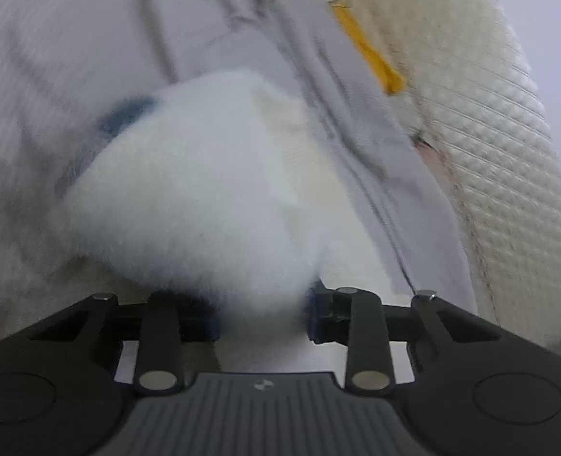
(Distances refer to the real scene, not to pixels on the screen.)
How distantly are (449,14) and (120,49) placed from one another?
96.0cm

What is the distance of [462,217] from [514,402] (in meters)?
1.16

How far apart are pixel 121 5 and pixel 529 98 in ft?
3.61

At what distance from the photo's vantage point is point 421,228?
0.81 meters

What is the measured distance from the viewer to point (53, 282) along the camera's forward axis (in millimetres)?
176

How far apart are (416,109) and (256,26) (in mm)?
650

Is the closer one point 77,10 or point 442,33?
point 77,10

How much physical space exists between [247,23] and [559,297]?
4.658 ft

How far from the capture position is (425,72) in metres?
0.92

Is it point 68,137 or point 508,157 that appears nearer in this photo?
point 68,137

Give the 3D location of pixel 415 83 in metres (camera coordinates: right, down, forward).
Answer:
(0.404, -0.413, 0.946)

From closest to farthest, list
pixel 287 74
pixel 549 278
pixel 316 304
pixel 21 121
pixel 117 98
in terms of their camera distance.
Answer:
pixel 316 304 < pixel 21 121 < pixel 117 98 < pixel 287 74 < pixel 549 278

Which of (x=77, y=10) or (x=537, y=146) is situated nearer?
(x=77, y=10)

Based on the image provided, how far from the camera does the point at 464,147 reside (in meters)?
0.98

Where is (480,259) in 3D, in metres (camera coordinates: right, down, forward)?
(0.691, 0.125, 1.112)

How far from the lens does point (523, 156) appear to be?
0.93m

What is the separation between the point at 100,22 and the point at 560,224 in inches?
53.32

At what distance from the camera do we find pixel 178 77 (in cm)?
30.5

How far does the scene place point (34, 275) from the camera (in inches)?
6.55

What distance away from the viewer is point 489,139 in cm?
94.4

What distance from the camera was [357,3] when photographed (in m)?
0.88

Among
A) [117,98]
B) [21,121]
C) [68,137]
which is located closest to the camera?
[21,121]

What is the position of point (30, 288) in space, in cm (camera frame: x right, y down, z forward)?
(-13.7, 3.8, 16.2)
